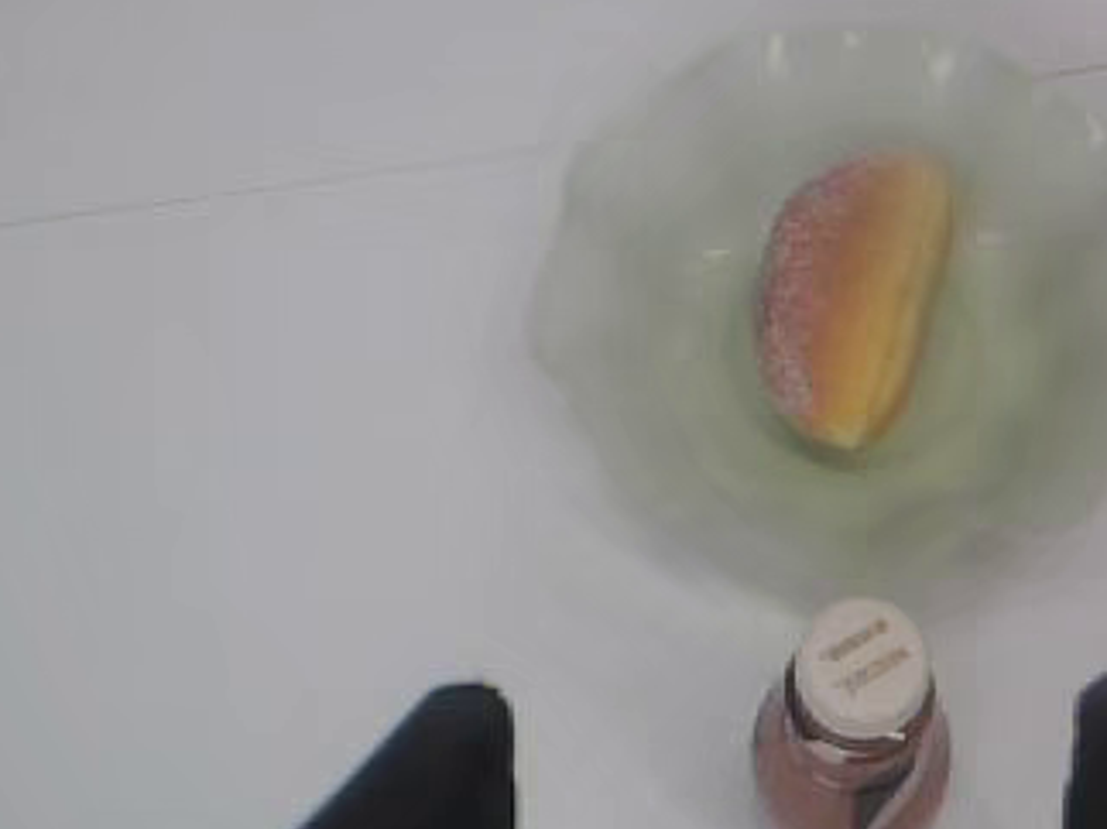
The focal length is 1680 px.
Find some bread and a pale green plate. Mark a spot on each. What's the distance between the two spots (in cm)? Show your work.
Bread: at (861, 234), depth ≈ 56.8 cm
Pale green plate: at (1057, 320), depth ≈ 60.1 cm
Difference in the image plane ≈ 7.7 cm
Depth difference = 60.1 − 56.8 = 3.3 cm
Distance = √(difference in the image plane² + depth difference²) = √(7.7² + 3.3²) = 8.4 cm
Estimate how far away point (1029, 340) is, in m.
0.607
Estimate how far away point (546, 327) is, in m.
0.566
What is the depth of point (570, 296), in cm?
57.5
